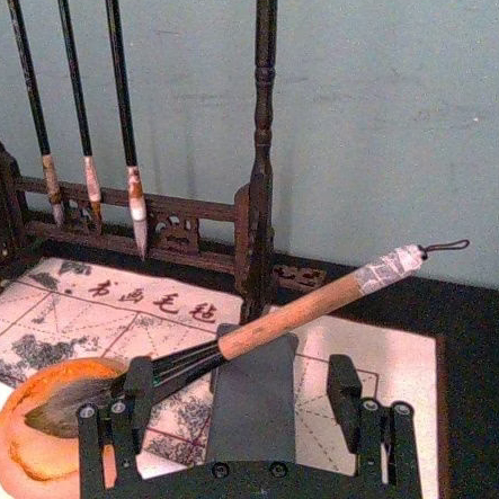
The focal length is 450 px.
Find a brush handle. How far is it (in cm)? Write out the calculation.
Pixel: (397, 265)
Opposite edges: (221, 353), (422, 252)
Span in pixels = √((422 − 221)² + (353 − 252)²) = 225 px
Actual span ≈ 11.6 cm
Distance = focal length × actual span / span in pixels = 450 × 11.6 / 225 = 23.2 cm
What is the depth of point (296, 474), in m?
0.10
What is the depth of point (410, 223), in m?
0.42
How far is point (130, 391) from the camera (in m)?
0.15
